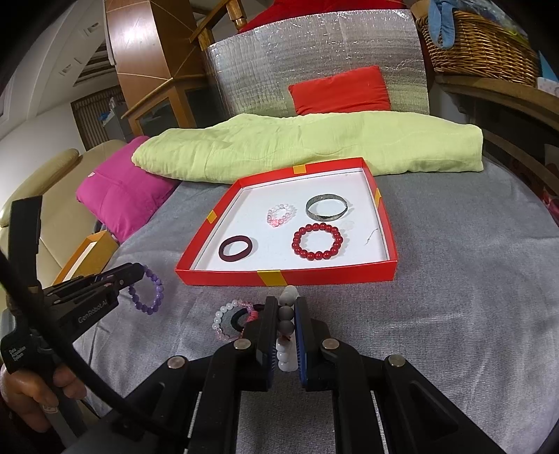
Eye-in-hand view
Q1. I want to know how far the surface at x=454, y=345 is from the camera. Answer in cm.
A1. The estimated depth of the surface at x=454, y=345 from the camera is 12 cm.

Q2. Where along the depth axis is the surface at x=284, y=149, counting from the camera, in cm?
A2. The range from the camera to the surface at x=284, y=149 is 41 cm.

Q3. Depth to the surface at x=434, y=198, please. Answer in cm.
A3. The surface at x=434, y=198 has a depth from the camera of 28 cm.

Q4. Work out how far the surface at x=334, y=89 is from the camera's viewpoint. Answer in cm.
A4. From the viewpoint of this photo, the surface at x=334, y=89 is 69 cm away.

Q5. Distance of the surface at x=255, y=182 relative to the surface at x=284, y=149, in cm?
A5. The Euclidean distance from the surface at x=284, y=149 to the surface at x=255, y=182 measures 9 cm.

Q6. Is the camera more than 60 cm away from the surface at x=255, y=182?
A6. No

